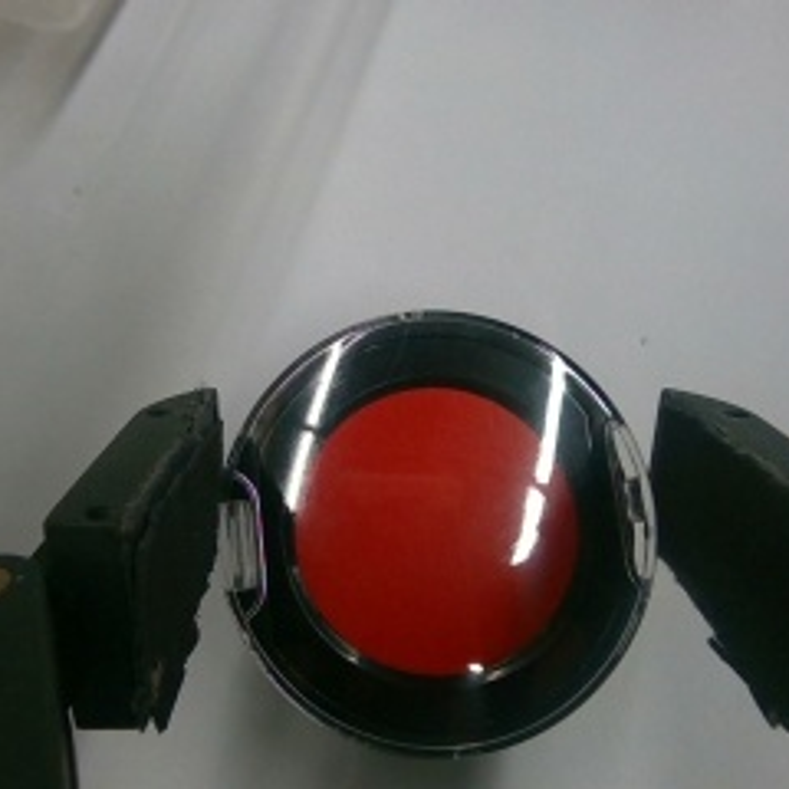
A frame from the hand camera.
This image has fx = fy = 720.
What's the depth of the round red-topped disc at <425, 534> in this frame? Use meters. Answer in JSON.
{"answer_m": 0.087}
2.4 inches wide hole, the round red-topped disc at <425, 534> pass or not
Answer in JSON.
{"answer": true}
